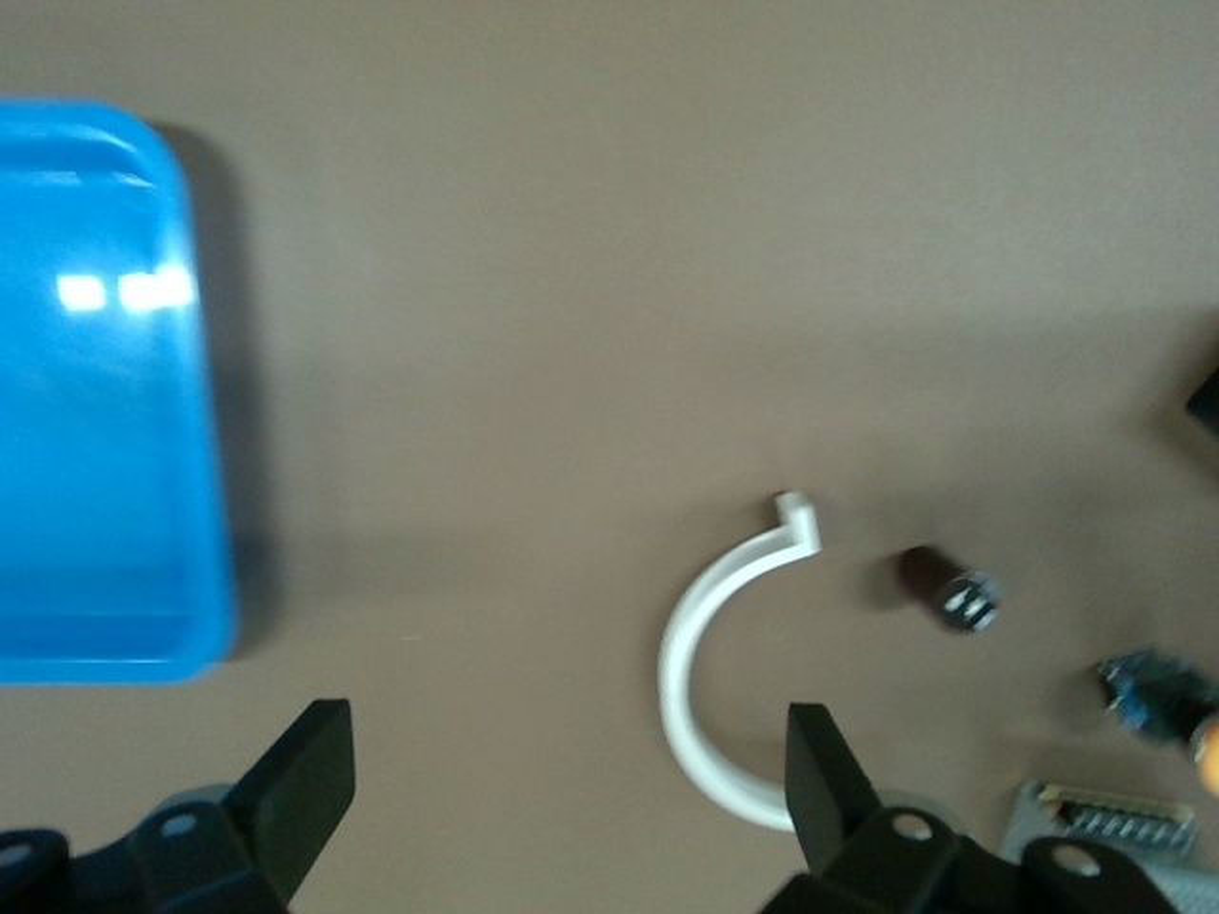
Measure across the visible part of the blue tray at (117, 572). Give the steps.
Real size ≈ 25.7 cm
Edges: (117, 111), (117, 680)
Size in the image = 680 - 111 = 569 px
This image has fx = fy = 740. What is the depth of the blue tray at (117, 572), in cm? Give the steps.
Distance from the camera = focal length × real size / size in the image = 740 × 25.7 / 569 = 33.4 cm
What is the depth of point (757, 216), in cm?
34.1
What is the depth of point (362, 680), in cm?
38.5
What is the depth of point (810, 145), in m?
0.335
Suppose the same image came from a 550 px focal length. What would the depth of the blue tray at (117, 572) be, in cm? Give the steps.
Distance from the camera = focal length × real size / size in the image = 550 × 25.7 / 569 = 24.8 cm
